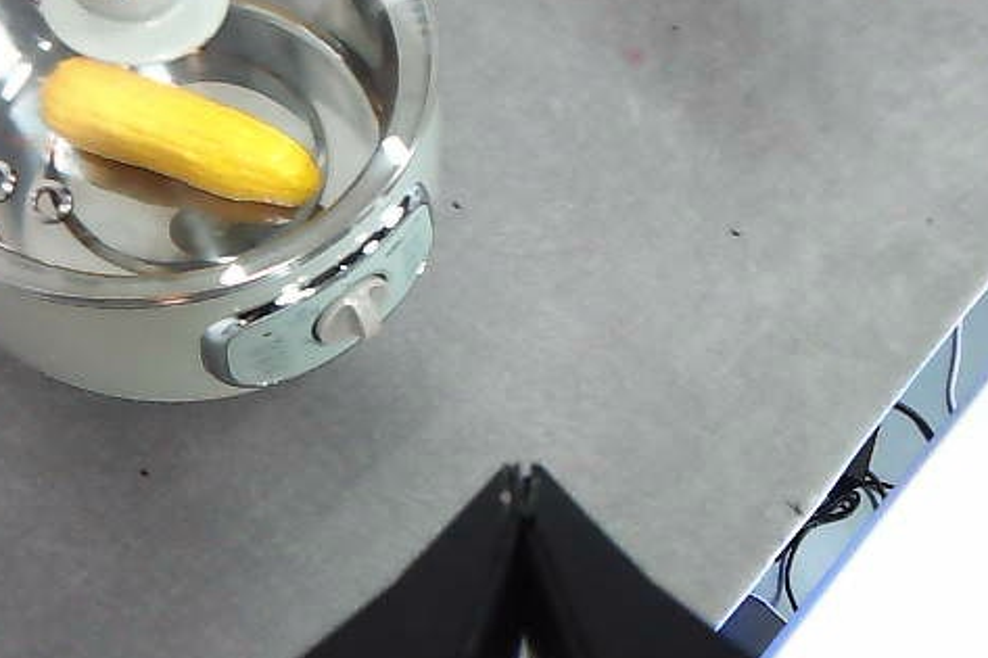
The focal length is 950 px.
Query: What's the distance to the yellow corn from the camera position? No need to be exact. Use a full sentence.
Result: In camera coordinates, the yellow corn has a depth of 17 inches.
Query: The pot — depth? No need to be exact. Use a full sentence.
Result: The camera's distance to the pot comes out to 15 inches.
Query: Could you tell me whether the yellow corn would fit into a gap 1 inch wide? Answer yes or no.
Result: no
